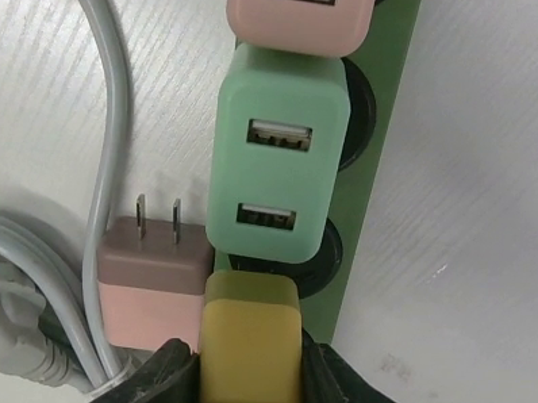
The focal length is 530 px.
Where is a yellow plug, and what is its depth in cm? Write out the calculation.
Position in the image: (250, 322)
Edge pixels: (201, 371), (299, 377)
Size in the image = sqrt((299 - 201)**2 + (377 - 371)**2) = 98 px
Actual size ~ 2.4 cm
Distance = focal length * actual size / size in the image = 530 * 2.4 / 98 = 13.0 cm
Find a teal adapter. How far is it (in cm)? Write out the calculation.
Position in the image: (283, 116)
Edge pixels: (213, 145), (337, 166)
Size in the image = sqrt((337 - 213)**2 + (166 - 145)**2) = 126 px
Actual size ~ 2.6 cm
Distance = focal length * actual size / size in the image = 530 * 2.6 / 126 = 10.9 cm
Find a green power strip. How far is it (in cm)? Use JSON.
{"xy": [383, 53], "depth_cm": 13.9}
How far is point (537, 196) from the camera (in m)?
0.184
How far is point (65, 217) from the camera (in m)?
0.204
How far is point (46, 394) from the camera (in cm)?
26.2
